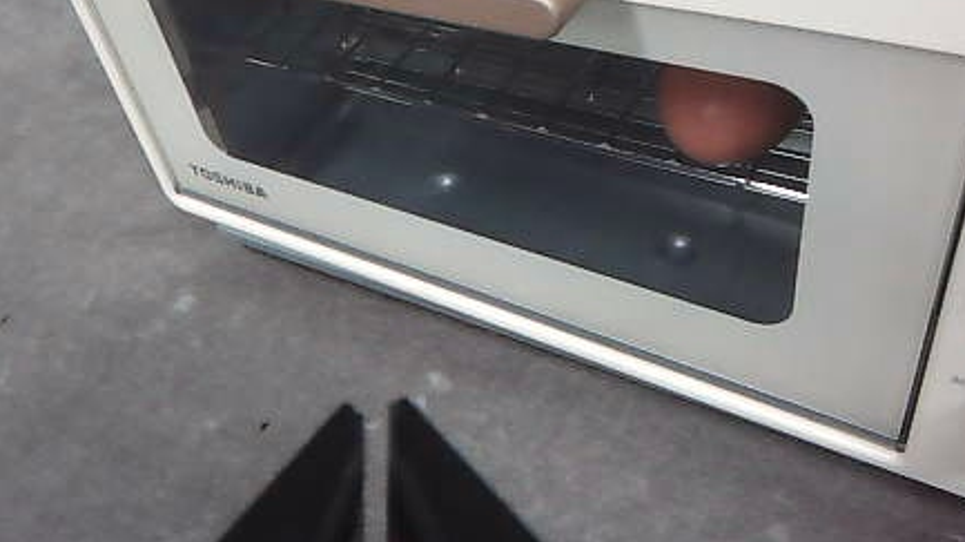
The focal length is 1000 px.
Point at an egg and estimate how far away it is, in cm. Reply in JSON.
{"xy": [720, 117], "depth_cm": 25.1}
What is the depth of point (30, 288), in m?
0.46
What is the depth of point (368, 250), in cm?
38.6
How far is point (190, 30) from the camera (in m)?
0.37
